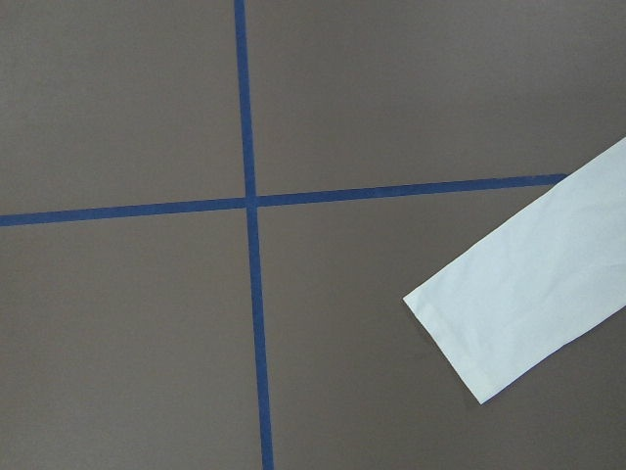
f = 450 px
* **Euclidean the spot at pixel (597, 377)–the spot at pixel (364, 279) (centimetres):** 23.7
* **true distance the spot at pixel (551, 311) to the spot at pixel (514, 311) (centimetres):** 3.4
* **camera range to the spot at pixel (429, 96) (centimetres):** 43.1
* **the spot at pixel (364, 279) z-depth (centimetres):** 42.2
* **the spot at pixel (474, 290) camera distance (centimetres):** 42.2
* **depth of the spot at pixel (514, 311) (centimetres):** 42.2
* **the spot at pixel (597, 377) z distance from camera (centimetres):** 42.4
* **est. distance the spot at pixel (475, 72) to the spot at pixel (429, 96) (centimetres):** 5.0
